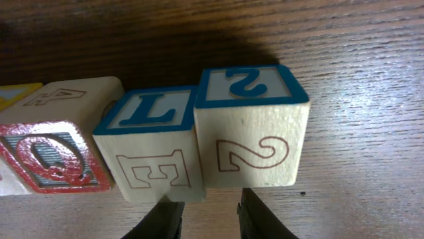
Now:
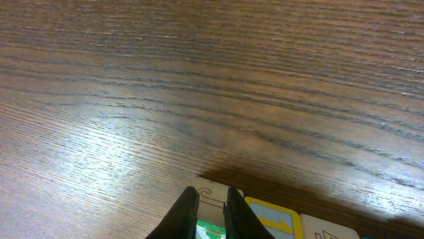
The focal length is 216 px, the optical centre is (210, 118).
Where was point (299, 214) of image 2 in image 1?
[45, 84]
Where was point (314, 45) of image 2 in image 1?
out of view
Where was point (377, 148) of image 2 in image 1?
out of view
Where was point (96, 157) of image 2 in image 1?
out of view
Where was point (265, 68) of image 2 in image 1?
out of view
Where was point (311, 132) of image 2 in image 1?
out of view
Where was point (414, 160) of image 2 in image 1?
out of view
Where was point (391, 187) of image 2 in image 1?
out of view
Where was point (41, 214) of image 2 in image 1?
out of view
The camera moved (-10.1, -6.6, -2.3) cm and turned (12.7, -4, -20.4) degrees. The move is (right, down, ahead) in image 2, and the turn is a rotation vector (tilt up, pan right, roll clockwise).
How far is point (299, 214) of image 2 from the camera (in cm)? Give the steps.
Match in image 1: (45, 84)
Lens distortion: small
Without the rotation = (45, 84) rotated by (-12.7, 4, 20.4) degrees = (85, 83)
Shift in x = 85 - 299 = -214 px
Pixels from centre = 85 - 210 = -125 px
Depth = (focal length * move right - pixels from centre * move ahead) / shift = (216 * (-10.1) - (-125) * (-2.3)) / (-214) = (-2181.6 - 287.5) / (-214) = -2469.1 / (-214) = 11.5 cm
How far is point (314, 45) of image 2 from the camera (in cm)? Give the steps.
Match in image 1: out of view, so can't triangulate
Depth: about 9.1 cm
